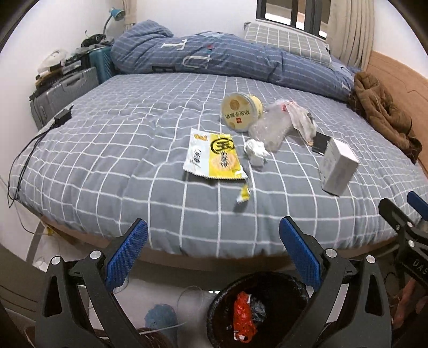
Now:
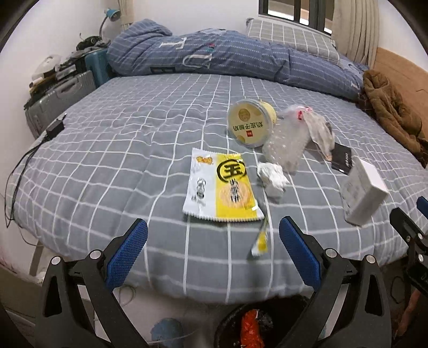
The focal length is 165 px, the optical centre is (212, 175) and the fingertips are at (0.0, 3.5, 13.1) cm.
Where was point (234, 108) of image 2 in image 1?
[226, 99]
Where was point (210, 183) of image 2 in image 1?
[204, 153]
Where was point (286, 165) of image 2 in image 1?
[268, 144]
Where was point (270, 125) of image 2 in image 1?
[256, 113]
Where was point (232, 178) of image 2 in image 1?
[222, 151]
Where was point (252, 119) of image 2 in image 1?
[241, 108]
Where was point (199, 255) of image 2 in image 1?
[194, 207]
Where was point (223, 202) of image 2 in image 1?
[215, 166]
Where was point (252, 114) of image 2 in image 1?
[241, 104]
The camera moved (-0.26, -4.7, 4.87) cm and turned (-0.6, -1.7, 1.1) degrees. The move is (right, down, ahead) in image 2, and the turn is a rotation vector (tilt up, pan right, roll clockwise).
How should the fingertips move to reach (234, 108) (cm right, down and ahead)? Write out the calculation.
In image 1: (226, 99)
Lens distortion: too large to triangulate
Depth ≈ 27.2 cm
Right of the camera ≈ 3.8 cm
Down from the camera ≈ -11.9 cm
From the fingertips = (right, down, depth) - fingertips = (3.8, -11.9, 27.2) - (0.0, 3.5, 13.1) = (3.8, -15.4, 14.1) cm
Would the fingertips close on that exact spot? no
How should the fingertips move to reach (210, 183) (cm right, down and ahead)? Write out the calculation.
In image 1: (204, 153)
Lens distortion: small
Corrected for the turn = (204, 153) rotated by (0.6, 1.7, -1.1) degrees = (208, 151)
Disparity in y = 151 - 183 = -32 px
Pixels from centre = 151 - 175 = -24 px
Depth = (focal length * move down - pixels from centre * move ahead) / disparity = (165 * (-4.7) - (-24) * 4.87) / (-32) = (-775.5 - (-116.88)) / (-32) = -658.62 / (-32) = 20.6 cm
Right of the camera = (x - centre x) * depth / focal length = (210 - 212) * 20.6 / 165 = -0.2 cm
Down from the camera = (y - centre y) * depth / focal length = (183 - 175) * 20.6 / 165 = 1.0 cm
From the fingertips = (right, down, depth) - fingertips = (-0.2, 1.0, 20.6) - (0.0, 3.5, 13.1) = (-0.2, -2.5, 7.5) cm
Would the fingertips close on that exact spot? no
